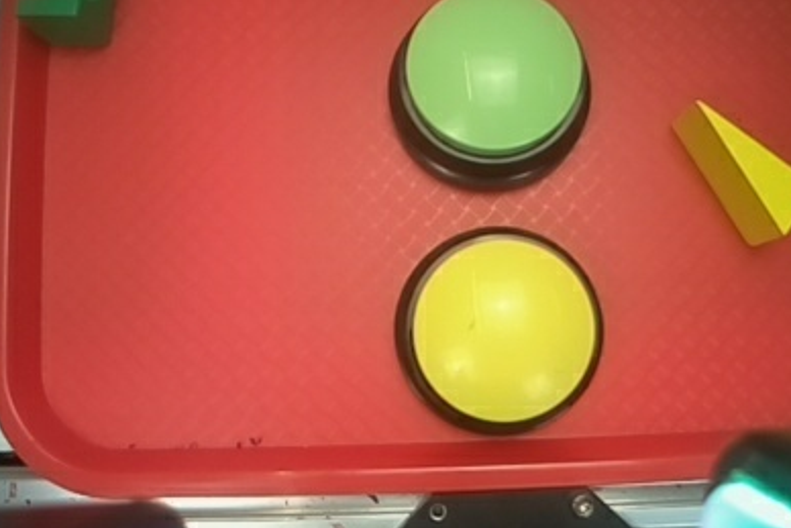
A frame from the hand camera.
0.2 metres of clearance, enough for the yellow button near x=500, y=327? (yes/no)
Yes
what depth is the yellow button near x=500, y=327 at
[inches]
10.8 inches.
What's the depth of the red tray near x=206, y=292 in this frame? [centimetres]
Estimated at 30.9 centimetres.
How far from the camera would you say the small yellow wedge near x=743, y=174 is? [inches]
I'd estimate 11.3 inches.
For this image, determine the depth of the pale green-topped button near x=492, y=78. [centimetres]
Its depth is about 28.2 centimetres.
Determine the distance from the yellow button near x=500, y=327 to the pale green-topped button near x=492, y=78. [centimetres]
Around 10.5 centimetres, point to point.
